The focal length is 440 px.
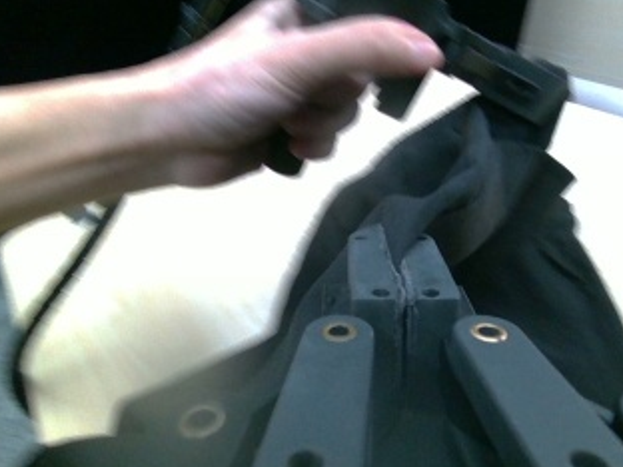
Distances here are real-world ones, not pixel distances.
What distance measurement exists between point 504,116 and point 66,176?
21.2 centimetres

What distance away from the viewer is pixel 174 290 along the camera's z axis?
35.0 centimetres

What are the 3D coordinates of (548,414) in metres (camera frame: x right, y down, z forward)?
(0.029, 0.022, 0.051)

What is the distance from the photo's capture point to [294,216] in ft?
1.324

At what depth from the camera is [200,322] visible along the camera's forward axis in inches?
12.64

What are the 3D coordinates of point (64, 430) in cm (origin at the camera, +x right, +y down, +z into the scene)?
(-14.7, 11.8, 27.1)

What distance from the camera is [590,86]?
56.89 inches

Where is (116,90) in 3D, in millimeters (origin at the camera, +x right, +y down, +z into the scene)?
(-85, -63, 199)

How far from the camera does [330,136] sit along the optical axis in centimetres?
23.6

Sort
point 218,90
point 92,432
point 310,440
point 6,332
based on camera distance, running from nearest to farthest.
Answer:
point 310,440, point 218,90, point 92,432, point 6,332

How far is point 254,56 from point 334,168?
0.274 metres

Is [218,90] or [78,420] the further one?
[78,420]

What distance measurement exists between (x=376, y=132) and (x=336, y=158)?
0.067m

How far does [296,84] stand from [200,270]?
21.8cm

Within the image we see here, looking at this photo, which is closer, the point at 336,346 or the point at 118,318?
the point at 336,346

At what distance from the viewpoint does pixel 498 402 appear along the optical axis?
54 mm

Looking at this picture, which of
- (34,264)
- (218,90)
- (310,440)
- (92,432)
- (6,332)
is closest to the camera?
(310,440)

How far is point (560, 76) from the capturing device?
201 mm

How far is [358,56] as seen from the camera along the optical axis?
171 millimetres

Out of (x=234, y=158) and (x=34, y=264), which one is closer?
(x=234, y=158)

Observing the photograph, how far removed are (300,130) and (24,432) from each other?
115.3cm

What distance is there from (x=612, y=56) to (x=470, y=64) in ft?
5.102

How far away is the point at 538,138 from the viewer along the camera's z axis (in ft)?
0.696
